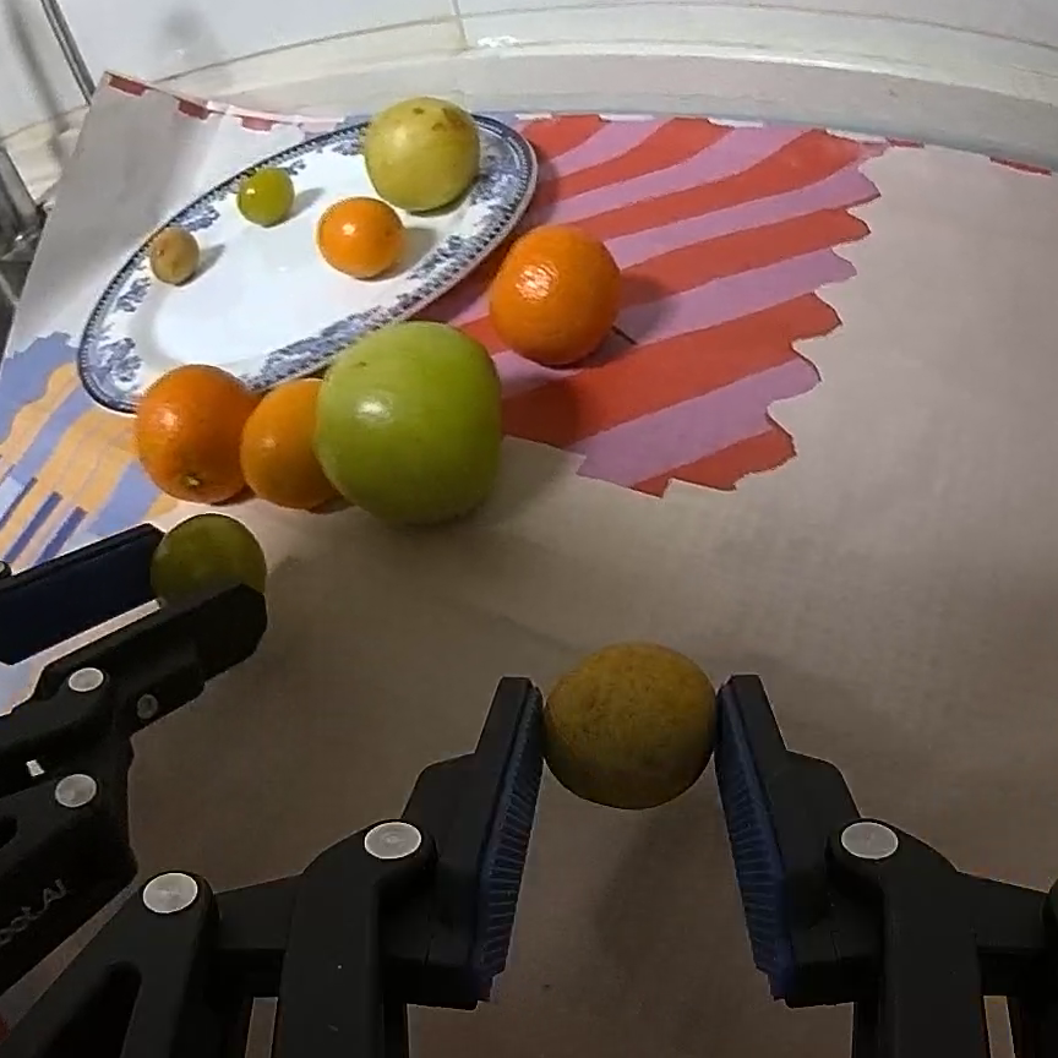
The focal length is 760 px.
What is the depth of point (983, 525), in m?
0.17
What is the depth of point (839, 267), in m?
0.24
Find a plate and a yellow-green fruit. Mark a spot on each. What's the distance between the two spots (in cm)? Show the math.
Plate: pixel (266, 312), depth ≈ 27.1 cm
Yellow-green fruit: pixel (627, 726), depth ≈ 10.5 cm
Offset across the image ≈ 17.9 cm
Depth offset = 27.1 - 10.5 = 16.6 cm
Distance = sqrt(offset across the image^2 + depth offset^2) = sqrt(17.9^2 + 16.6^2) = 24.4 cm
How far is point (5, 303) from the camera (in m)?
0.50
